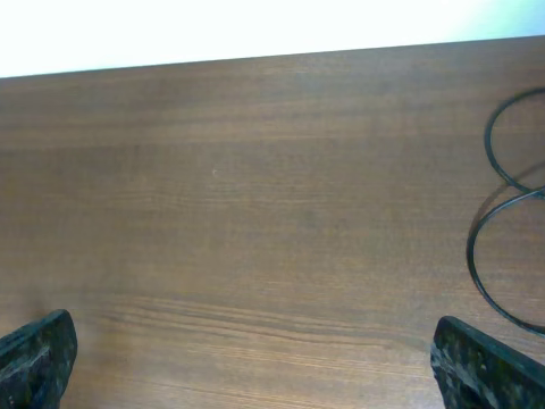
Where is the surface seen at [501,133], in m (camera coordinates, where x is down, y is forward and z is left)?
(-0.093, 0.493, -0.299)

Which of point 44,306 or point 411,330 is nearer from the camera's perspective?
point 411,330

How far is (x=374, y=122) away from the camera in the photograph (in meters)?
0.525

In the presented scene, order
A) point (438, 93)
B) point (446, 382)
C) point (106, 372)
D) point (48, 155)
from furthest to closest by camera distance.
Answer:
point (48, 155)
point (438, 93)
point (106, 372)
point (446, 382)

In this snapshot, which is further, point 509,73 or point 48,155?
point 48,155

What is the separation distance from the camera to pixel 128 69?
62.6cm

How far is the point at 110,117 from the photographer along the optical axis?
1.977 feet

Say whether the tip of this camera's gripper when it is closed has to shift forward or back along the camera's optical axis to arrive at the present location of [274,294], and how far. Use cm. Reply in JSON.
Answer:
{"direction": "forward", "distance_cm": 38.4}

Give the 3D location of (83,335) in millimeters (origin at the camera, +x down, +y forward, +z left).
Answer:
(183, 502, 264)

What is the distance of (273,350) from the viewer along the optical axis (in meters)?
0.459

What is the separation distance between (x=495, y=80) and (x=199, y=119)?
42.6 cm

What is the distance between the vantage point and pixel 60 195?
575 millimetres

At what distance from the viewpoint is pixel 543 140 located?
1.578 feet

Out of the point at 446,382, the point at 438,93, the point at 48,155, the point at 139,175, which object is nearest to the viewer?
the point at 446,382

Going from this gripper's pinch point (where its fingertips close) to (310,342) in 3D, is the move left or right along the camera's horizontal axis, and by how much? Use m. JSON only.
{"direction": "right", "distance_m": 0.050}

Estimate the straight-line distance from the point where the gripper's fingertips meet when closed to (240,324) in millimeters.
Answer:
400

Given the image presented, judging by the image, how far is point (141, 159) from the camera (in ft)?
1.867

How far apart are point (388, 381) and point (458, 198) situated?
240mm

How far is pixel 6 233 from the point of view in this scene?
571 mm

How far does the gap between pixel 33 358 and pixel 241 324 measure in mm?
417

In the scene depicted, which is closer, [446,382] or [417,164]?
[446,382]

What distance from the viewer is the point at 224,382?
1.499 feet

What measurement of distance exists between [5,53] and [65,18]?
176 millimetres

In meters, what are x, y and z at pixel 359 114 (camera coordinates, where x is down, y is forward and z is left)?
(-0.129, 0.532, -0.124)

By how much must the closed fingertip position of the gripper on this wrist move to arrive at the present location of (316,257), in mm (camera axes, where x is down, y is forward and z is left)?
(34, 389, -61)

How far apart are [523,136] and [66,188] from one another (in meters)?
0.666

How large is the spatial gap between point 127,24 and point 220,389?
0.522 m
